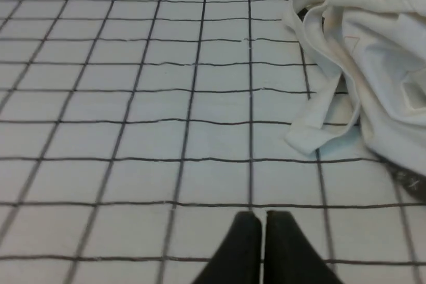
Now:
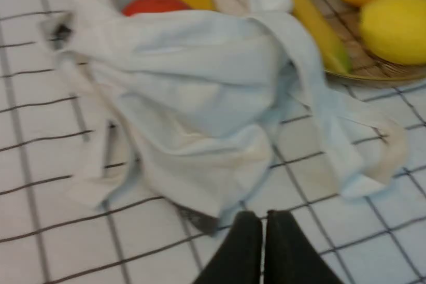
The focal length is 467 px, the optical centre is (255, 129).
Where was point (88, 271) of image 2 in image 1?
[291, 206]
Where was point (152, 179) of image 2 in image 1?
[374, 136]
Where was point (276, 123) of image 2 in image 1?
out of view
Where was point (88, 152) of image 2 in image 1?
[311, 106]
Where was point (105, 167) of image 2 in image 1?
[323, 123]
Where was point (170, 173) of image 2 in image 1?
[393, 135]
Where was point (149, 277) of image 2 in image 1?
[350, 229]
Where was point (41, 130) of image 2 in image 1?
[269, 84]
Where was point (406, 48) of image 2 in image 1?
out of view
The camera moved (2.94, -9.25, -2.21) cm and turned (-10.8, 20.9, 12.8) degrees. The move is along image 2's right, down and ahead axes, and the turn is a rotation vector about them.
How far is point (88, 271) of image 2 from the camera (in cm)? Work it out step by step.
Match in image 1: (291, 206)
Lens distortion: small
Corrected for the turn = (291, 206) rotated by (10.8, -20.9, -12.8) degrees = (125, 128)
Shift in y = 128 - 271 = -143 px
Pixels from centre = 128 - 129 = -1 px
Depth = (focal length * move down - pixels from centre * move ahead) / shift = (467 * (-9.25) - (-1) * (-2.21)) / (-143) = (-4319.75 - 2.21) / (-143) = -4321.96 / (-143) = 30.2 cm
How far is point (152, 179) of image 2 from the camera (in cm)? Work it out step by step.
Match in image 1: (374, 136)
Lens distortion: small
Corrected for the turn = (374, 136) rotated by (10.8, -20.9, -12.8) degrees = (191, 40)
Shift in y = 40 - 179 = -139 px
Pixels from centre = 40 - 129 = -89 px
Depth = (focal length * move down - pixels from centre * move ahead) / shift = (467 * (-9.25) - (-89) * (-2.21)) / (-139) = (-4319.75 - 196.69) / (-139) = -4516.44 / (-139) = 32.5 cm
